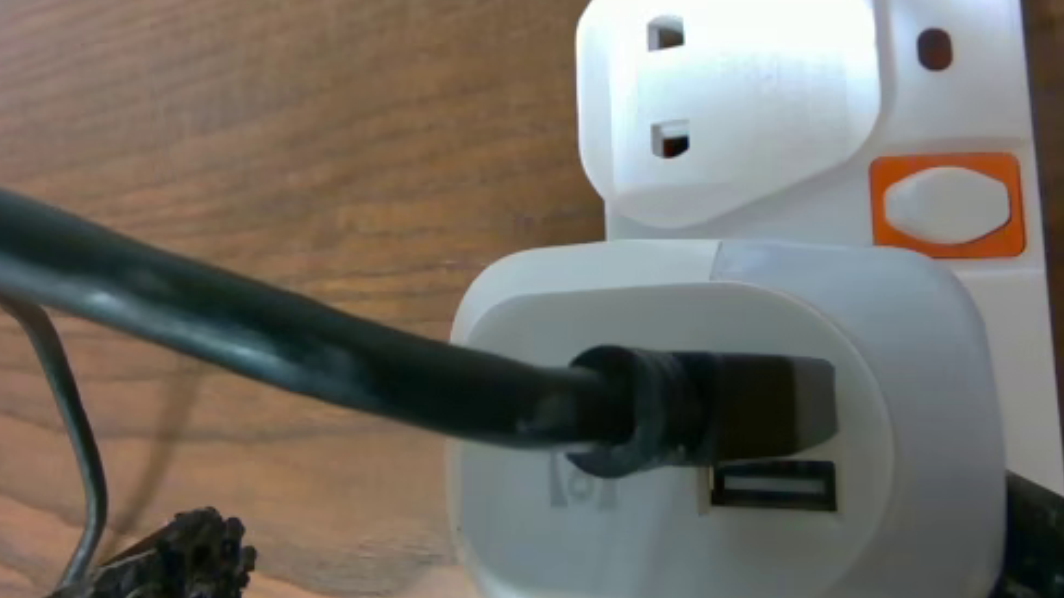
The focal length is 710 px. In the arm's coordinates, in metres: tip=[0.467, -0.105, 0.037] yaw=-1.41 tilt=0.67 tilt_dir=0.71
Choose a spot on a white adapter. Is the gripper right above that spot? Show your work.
White adapter: pixel (808, 114)
Going straight down, the gripper lands at: (559, 551)
Gap right in the image ≈ 0.033 m
Gap up in the image ≈ 0.064 m
Image right, in the arm's axes = (cos(yaw), sin(yaw)) = (cos(-1.41), sin(-1.41)) = (0.160, -0.987)
Image up, in the arm's axes = (-sin(yaw), cos(yaw)) = (0.987, 0.160)
Move = gap right × image right + gap up × image up = 0.033 × (0.160, -0.987) + 0.064 × (0.987, 0.160) = (0.068, -0.022) m
Goal = tip + move = (0.467, -0.105) + (0.068, -0.022) = (0.535, -0.127) m
Length of the move = √(0.068² + (-0.022)²) = 0.071 m
Lined up (within 0.02 m)? 0.071 ≥ 0.02, so no
